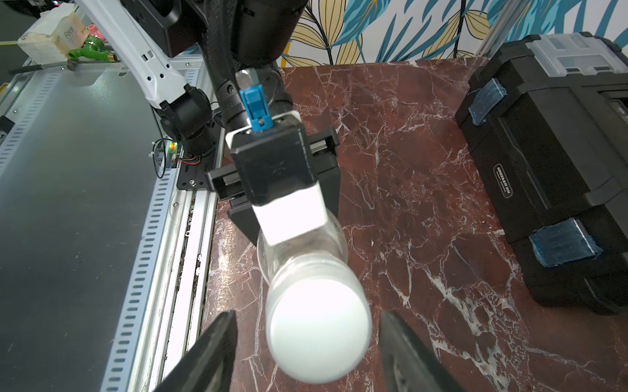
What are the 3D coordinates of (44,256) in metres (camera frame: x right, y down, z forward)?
(-0.495, 0.104, 0.433)

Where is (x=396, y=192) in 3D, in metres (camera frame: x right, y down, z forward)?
(0.166, -0.007, 0.501)

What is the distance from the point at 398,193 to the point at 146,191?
51.9cm

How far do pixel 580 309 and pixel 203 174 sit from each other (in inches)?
27.57

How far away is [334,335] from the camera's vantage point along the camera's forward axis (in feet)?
0.28

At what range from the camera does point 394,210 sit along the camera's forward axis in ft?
1.59

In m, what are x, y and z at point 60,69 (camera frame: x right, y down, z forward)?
(-0.706, -0.328, 0.637)

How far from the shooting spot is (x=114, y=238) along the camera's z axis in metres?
0.45

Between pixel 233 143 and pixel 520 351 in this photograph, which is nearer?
pixel 233 143

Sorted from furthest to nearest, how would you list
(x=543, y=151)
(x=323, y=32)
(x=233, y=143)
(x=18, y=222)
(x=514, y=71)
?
(x=323, y=32) > (x=18, y=222) > (x=514, y=71) > (x=543, y=151) > (x=233, y=143)

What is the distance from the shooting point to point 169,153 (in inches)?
20.71

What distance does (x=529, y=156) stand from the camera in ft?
1.29

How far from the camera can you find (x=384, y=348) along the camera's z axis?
0.09 m

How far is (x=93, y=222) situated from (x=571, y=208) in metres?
0.78

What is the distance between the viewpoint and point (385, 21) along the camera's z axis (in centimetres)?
63.1

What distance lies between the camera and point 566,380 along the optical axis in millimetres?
377

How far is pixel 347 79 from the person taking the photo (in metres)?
0.64

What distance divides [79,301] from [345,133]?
22.97 inches

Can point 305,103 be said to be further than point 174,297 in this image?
Yes

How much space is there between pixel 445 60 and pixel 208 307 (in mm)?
800

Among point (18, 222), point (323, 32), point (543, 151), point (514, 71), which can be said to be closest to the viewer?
point (543, 151)

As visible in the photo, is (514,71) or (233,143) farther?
(514,71)

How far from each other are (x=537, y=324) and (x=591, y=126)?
287mm
